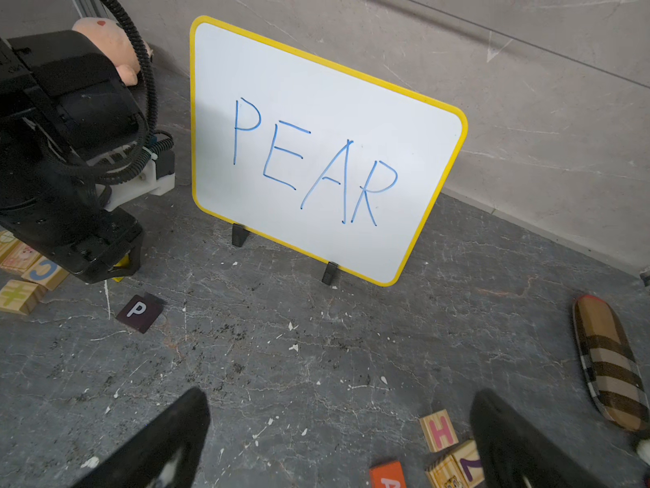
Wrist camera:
In the camera's view, shifting the gripper which way, right or left, would narrow the sideways gap to the block at pixel 436,424? right
Does the block at pixel 436,424 lie within pixel columns width / 2 to width? yes
